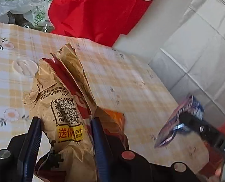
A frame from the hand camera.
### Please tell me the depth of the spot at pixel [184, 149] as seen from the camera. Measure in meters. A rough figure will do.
Approximately 0.56m

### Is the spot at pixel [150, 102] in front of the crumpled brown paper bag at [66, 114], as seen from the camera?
No

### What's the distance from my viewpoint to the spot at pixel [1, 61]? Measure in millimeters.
Approximately 363mm

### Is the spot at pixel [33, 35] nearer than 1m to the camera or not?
Yes

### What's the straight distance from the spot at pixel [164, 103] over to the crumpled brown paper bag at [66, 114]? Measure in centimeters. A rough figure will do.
Approximately 62cm

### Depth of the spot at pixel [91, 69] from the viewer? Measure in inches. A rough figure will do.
Approximately 22in

